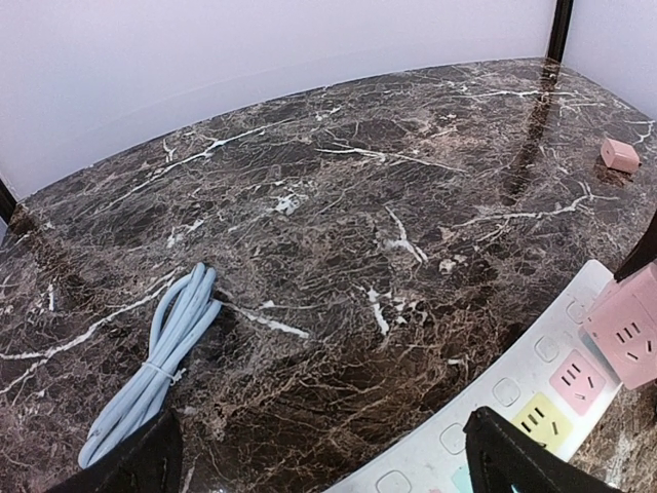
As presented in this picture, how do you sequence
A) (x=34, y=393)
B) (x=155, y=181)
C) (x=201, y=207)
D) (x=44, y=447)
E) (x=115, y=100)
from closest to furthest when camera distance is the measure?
(x=44, y=447) → (x=34, y=393) → (x=201, y=207) → (x=155, y=181) → (x=115, y=100)

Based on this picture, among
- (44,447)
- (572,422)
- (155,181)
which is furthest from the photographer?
(155,181)

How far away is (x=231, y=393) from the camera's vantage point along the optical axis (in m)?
0.219

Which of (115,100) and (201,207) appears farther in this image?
(115,100)

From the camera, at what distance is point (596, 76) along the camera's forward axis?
57.5 centimetres

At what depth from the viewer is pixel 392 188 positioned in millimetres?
339

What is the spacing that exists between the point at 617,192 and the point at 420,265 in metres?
0.285

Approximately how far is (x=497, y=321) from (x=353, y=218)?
6.03 inches

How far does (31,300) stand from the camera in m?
0.288

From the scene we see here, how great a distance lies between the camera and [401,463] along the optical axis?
15.5 cm

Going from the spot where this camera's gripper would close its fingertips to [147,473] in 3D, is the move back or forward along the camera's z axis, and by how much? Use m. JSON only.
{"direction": "back", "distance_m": 0.023}

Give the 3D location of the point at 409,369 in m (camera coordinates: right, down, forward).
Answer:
(0.059, 0.080, 0.220)

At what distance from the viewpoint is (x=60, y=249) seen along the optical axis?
1.096 feet

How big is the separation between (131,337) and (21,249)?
26.5 centimetres

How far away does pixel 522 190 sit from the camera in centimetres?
32.2

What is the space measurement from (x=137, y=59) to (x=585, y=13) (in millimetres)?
917

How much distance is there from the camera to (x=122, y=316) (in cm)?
26.7

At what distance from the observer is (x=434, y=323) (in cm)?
24.0

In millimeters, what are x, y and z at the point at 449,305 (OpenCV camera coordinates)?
(96, 43, 248)

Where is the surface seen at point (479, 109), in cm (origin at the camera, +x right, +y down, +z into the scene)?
(22.7, -19.6, 43.9)

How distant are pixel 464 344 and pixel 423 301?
0.045 m

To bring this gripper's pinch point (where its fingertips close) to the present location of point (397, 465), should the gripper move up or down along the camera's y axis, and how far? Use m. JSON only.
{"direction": "down", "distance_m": 0.058}

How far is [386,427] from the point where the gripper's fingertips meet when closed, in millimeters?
124

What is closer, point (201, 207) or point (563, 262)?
point (563, 262)

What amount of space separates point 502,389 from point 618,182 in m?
0.344

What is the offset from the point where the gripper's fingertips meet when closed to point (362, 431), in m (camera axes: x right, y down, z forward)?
(0.024, 0.059, 0.104)
